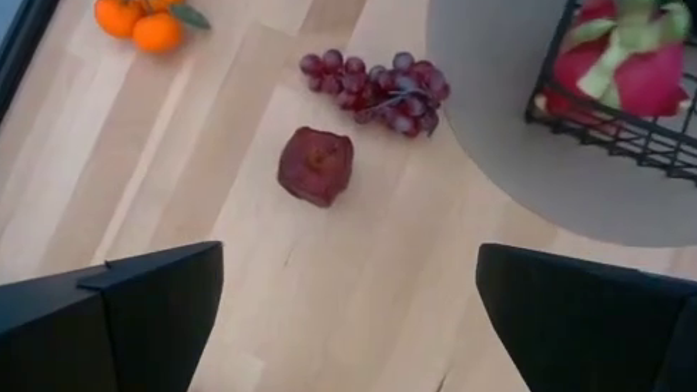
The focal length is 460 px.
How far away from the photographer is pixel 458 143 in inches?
16.64

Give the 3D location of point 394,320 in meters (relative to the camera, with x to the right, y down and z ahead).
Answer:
(0.038, 0.107, 0.404)

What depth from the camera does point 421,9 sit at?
43.8 centimetres

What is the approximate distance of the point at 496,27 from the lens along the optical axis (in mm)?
436

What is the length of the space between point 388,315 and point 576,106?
22.3 cm

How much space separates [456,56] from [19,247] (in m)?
0.444

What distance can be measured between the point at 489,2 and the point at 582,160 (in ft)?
0.550

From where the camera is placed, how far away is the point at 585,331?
0.269 ft

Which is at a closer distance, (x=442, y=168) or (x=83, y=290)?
(x=83, y=290)

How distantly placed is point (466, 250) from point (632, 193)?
151mm

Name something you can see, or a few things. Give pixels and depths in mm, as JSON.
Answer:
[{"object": "dark red fruit", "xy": [317, 164], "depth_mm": 348}]

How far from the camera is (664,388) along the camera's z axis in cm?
6.8

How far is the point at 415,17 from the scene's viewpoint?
437 millimetres

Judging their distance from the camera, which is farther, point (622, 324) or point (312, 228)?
point (312, 228)

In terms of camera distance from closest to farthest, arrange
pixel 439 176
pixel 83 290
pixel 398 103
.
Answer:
pixel 83 290
pixel 398 103
pixel 439 176

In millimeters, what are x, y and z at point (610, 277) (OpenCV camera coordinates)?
(42, 13, 78)

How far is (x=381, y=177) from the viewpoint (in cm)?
41.8

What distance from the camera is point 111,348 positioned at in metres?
0.061
